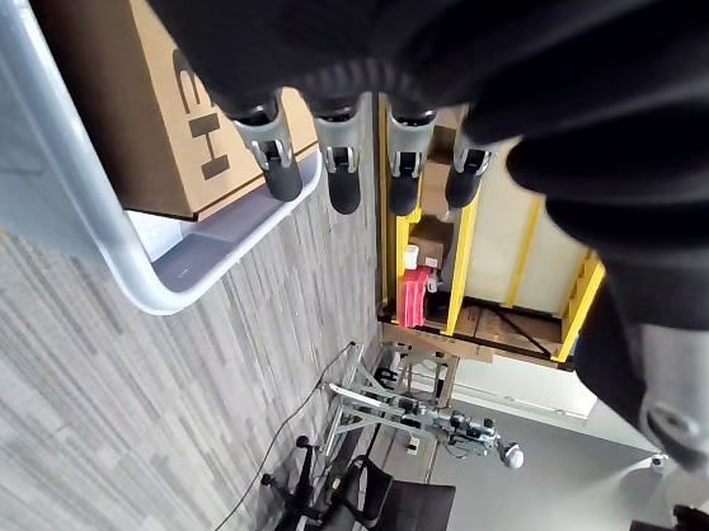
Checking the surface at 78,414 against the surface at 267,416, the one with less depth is the surface at 78,414.
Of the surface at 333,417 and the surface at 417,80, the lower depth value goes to the surface at 417,80.
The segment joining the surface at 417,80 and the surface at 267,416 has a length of 194 cm.
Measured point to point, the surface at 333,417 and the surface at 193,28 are 276 cm apart.
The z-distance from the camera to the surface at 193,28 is 7 cm.
